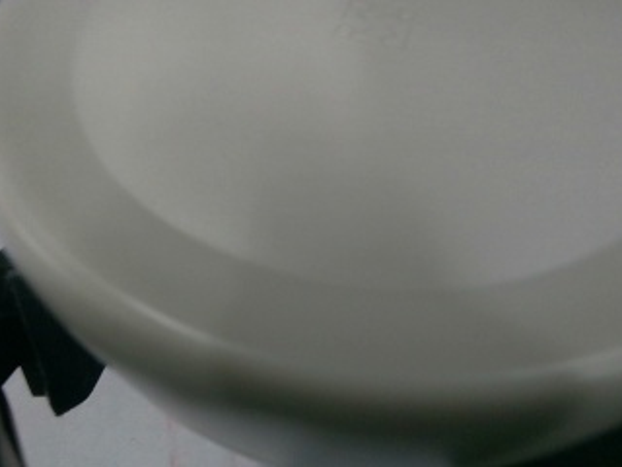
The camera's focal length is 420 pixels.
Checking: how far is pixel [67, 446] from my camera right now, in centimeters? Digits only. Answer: 16.2
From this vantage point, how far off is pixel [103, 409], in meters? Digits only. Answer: 0.167
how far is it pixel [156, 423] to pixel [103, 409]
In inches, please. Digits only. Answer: 0.9
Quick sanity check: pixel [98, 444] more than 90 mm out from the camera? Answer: yes
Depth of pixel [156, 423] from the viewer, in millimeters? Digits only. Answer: 165
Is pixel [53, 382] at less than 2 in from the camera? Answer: no
